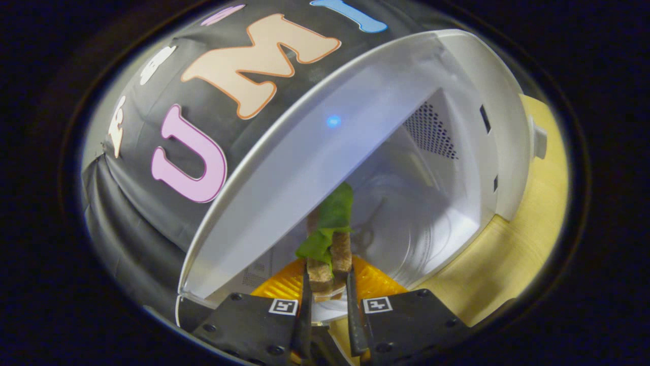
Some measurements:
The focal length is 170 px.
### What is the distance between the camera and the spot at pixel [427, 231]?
Its depth is about 0.177 m.

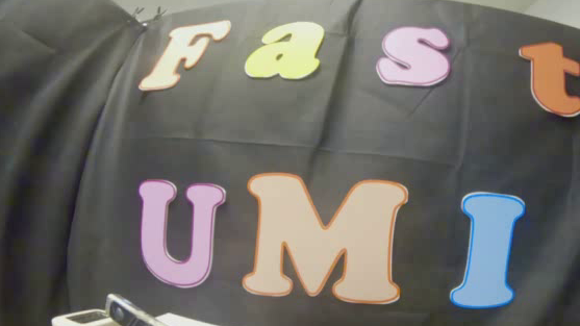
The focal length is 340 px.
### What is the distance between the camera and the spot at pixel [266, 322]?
Its depth is about 0.690 m.

